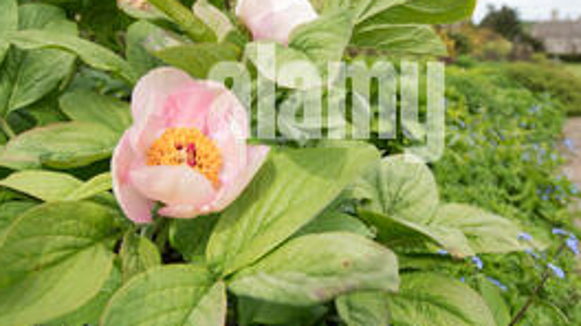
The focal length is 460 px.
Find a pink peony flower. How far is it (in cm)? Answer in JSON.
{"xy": [183, 148], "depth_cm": 31.1}
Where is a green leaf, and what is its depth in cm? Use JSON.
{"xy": [34, 272], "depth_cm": 27.9}
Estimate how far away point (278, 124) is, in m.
0.340
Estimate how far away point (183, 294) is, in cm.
28.7
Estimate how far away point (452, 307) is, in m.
0.340
